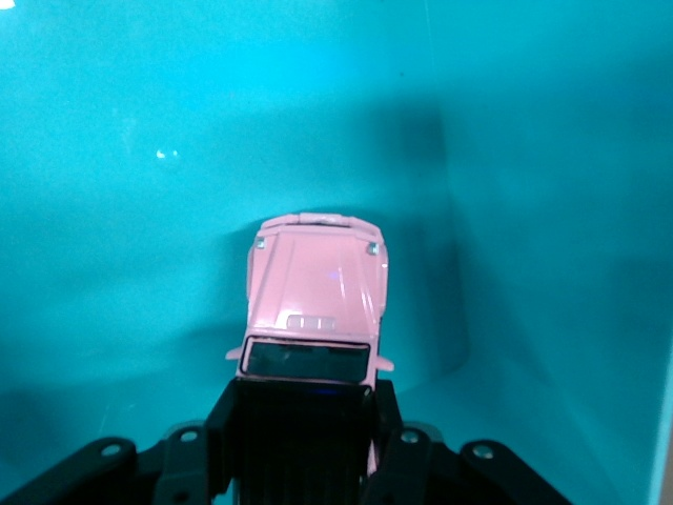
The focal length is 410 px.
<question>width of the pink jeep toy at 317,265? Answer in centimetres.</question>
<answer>roughly 4.9 cm</answer>
